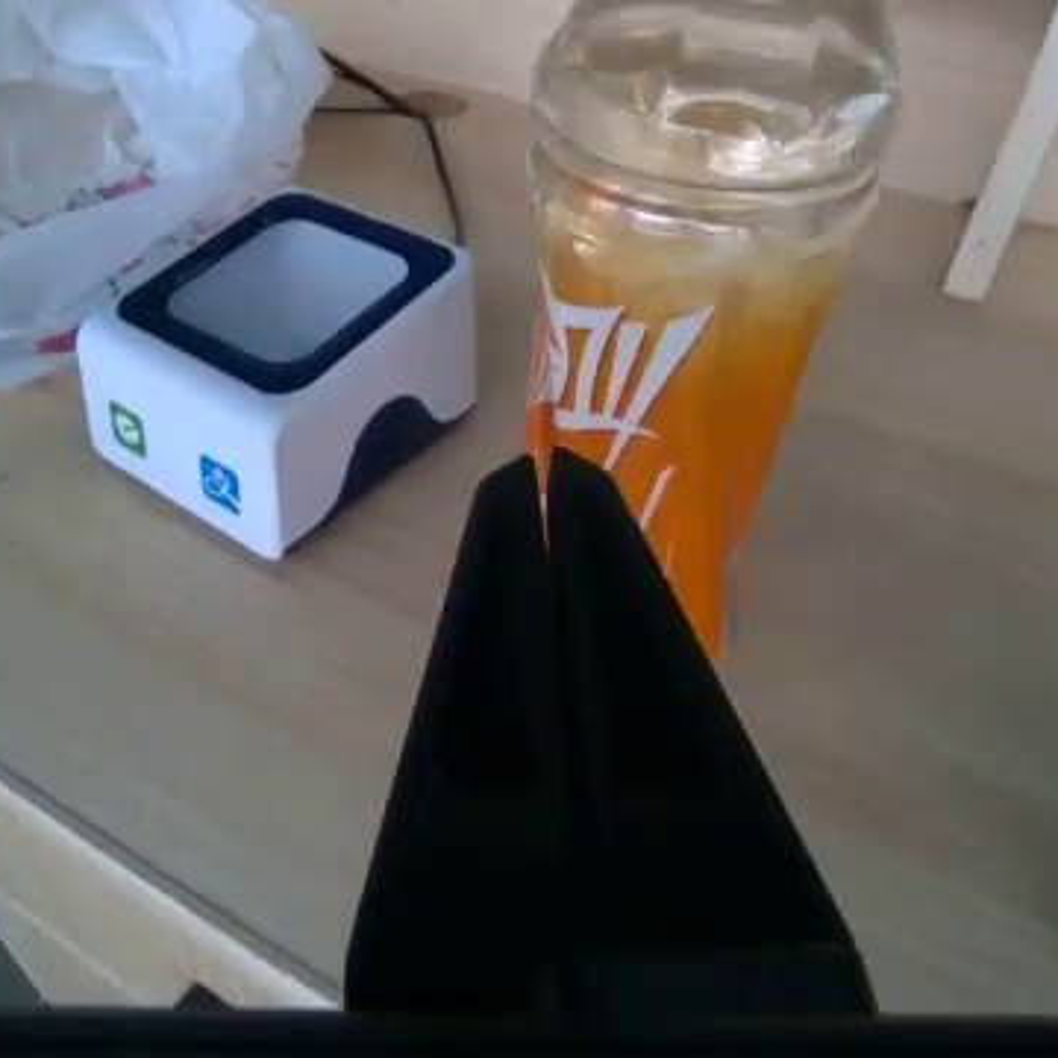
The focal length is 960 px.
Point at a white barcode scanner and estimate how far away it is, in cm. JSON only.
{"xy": [280, 365], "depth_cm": 28.9}
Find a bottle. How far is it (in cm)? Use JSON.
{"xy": [665, 327], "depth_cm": 18.2}
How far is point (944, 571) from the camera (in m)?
0.324
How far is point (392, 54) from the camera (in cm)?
65.4
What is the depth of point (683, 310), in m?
0.179
